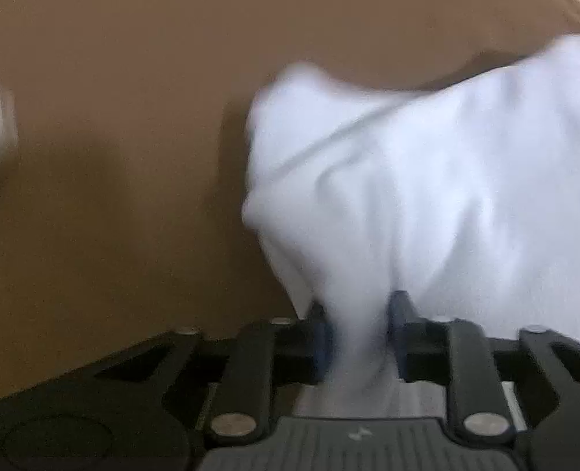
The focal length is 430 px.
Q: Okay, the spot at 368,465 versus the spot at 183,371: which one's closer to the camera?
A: spot at 368,465
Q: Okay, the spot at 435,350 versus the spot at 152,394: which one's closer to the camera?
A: spot at 152,394
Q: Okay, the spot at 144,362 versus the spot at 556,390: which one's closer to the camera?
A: spot at 556,390
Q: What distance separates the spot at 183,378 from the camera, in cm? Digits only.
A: 8.0
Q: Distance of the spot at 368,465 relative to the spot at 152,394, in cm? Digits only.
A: 3.9
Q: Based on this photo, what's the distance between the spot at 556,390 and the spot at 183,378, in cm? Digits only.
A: 6.9
